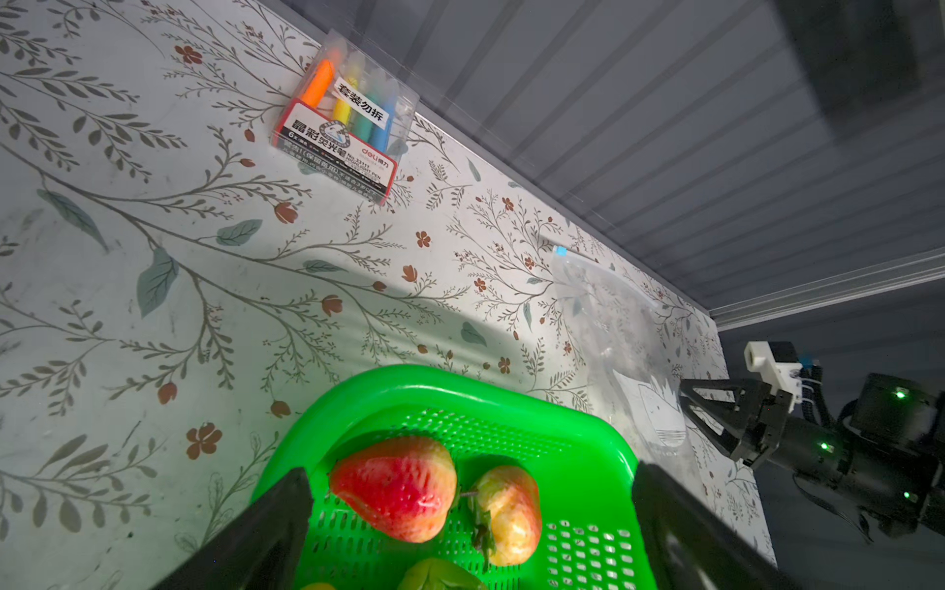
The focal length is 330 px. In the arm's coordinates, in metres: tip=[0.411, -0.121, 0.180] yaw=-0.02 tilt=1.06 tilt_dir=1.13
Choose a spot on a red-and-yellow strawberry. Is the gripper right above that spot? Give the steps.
Red-and-yellow strawberry: at (395, 480)
Where the gripper would land: (335, 479)
Error right in the image ≈ 0.025 m
Error up in the image ≈ -0.001 m
Image right, in the arm's axes = (cos(yaw), sin(yaw)) = (cos(-0.02), sin(-0.02)) = (1.000, -0.020)
Image up, in the arm's axes = (-sin(yaw), cos(yaw)) = (0.020, 1.000)
Move = error right · image right + error up · image up = 0.025 · (1.000, -0.020) + (-0.001) · (0.020, 1.000) = (0.025, -0.002) m
New position = tip + move = (0.411, -0.121) + (0.025, -0.002) = (0.436, -0.123) m
Distance to move = √(0.025² + (-0.002)²) = 0.025 m
Lined up (within 0.02 m)? 0.025 ≥ 0.02, so no
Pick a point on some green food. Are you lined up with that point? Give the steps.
Green food: at (438, 568)
Where the gripper would land: (335, 479)
Error right in the image ≈ 0.062 m
Error up in the image ≈ -0.045 m
Image right, in the arm's axes = (cos(yaw), sin(yaw)) = (cos(-0.02), sin(-0.02)) = (1.000, -0.020)
Image up, in the arm's axes = (-sin(yaw), cos(yaw)) = (0.020, 1.000)
Move = error right · image right + error up · image up = 0.062 · (1.000, -0.020) + (-0.045) · (0.020, 1.000) = (0.061, -0.046) m
New position = tip + move = (0.411, -0.121) + (0.061, -0.046) = (0.472, -0.167) m
Distance to move = √(0.061² + (-0.046)²) = 0.076 m
Lined up (within 0.02 m)? 0.076 ≥ 0.02, so no
